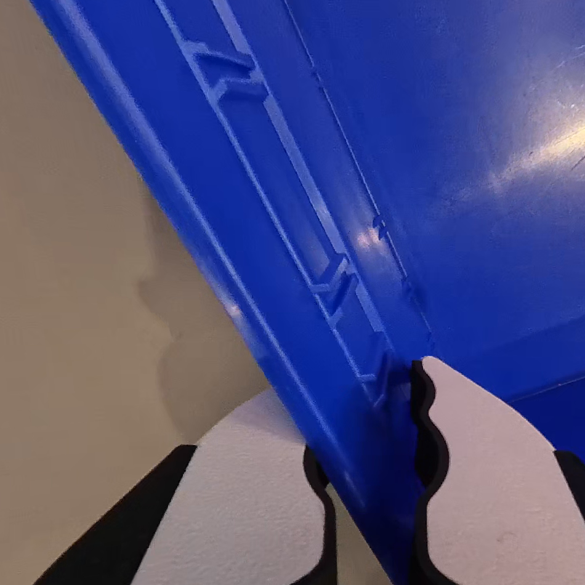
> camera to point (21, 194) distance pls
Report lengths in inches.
8.2in
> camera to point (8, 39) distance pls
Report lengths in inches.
7.6in
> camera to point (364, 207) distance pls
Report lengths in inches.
6.1in
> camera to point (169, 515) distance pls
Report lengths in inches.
3.1in
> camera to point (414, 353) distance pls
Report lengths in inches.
5.9in
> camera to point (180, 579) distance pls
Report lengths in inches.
2.6in
